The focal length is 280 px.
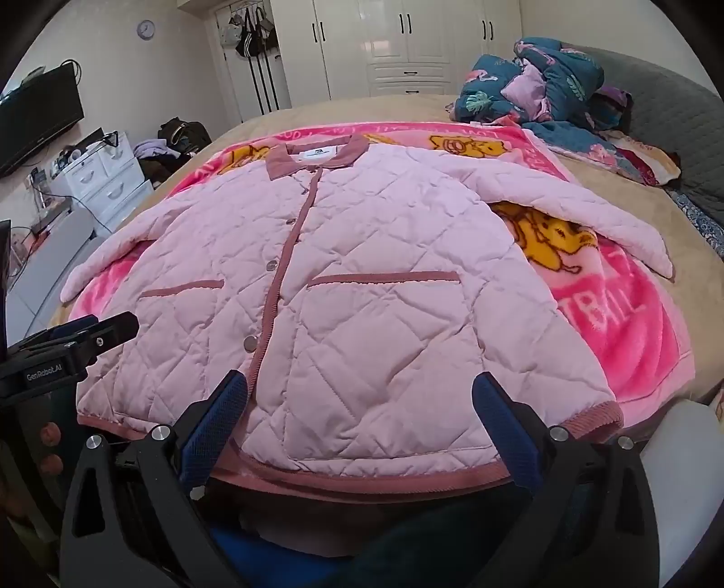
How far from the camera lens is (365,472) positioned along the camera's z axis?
0.521 ft

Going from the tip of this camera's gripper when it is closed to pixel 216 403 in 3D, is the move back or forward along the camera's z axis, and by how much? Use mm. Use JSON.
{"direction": "back", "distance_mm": 45}

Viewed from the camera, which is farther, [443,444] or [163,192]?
[163,192]

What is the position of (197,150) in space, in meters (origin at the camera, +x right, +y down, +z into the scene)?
(-1.283, -1.159, 1.703)

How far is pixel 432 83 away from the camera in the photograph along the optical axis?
6.652 feet

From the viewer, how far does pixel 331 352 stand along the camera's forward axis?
20.8 centimetres

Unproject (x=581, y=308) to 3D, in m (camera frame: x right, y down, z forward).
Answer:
(0.225, 0.012, 0.216)

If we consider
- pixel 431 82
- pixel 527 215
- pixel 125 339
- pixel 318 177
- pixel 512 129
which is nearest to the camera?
pixel 125 339

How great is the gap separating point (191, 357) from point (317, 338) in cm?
12.9

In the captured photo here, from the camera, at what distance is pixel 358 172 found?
1.534 ft

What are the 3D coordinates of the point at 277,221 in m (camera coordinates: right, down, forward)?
(-0.117, -0.107, 0.373)

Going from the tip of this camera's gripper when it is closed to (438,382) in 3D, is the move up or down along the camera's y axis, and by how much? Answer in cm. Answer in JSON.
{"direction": "down", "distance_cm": 2.2}

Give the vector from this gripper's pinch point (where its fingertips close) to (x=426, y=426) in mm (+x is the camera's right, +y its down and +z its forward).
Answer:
(42, 47, 33)

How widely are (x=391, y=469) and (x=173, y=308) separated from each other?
27.2cm

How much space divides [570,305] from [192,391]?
37.7 cm

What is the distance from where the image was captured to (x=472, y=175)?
0.374 metres

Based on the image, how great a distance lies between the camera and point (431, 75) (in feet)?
6.438

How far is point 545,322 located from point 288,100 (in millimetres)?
3577

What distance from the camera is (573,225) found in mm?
323

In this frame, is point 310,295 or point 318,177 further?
point 318,177

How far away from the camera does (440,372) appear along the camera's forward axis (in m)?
0.184

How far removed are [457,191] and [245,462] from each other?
0.408 meters

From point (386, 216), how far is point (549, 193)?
0.262 m

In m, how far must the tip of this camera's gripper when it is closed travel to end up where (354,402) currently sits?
0.063

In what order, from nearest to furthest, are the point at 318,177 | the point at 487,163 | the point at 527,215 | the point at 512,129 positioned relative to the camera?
the point at 527,215 < the point at 487,163 < the point at 318,177 < the point at 512,129

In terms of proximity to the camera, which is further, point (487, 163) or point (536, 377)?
point (487, 163)

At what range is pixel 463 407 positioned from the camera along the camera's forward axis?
0.161m
